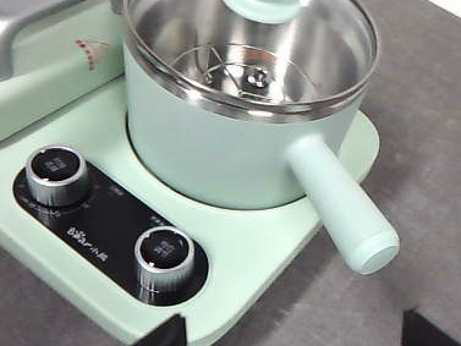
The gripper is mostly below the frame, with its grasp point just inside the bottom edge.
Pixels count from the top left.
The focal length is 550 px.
**Question:** Looking down the gripper's axis, how far ahead of the tips is the handle at pixel (3,20)? I need it in cm.
**Answer:** Close to 23.2 centimeters.

**Question:** I'm trying to aim at the lid at pixel (214,14) — tell me the sideways and up/down shift. I need it in cm.
**Answer:** Adjust 5.4 centimeters to the left and 5.3 centimeters up.

**Question:** What is the lateral distance, with direction, from the gripper tips to the handle at pixel (3,20)? I need it in cm.
**Answer:** 16.8 centimeters to the left to line up with the handle at pixel (3,20).

**Question:** How far forward must the end effector still travel before its fingertips draw even with the lid at pixel (214,14)? I need it in cm.
**Answer:** 28.9 centimeters ahead.

